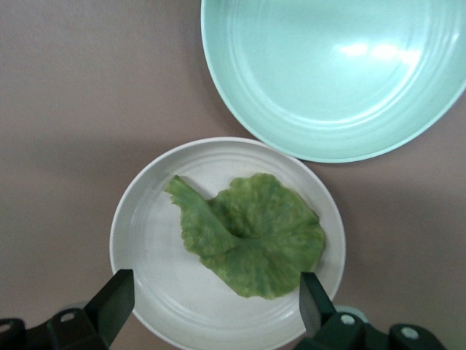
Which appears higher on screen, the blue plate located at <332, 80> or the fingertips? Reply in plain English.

The blue plate located at <332, 80> is higher in the photo.

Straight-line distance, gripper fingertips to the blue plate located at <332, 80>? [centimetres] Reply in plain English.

Straight-line range from the fingertips to the blue plate located at <332, 80>: 16.8cm.

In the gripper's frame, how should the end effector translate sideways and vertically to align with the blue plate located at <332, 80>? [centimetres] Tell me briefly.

Go 8.4cm to the right and 13.1cm up.

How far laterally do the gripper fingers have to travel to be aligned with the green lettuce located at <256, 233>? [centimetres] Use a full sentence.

With respect to the gripper tips, the lateral displacement of the green lettuce located at <256, 233> is 2.8cm to the right.

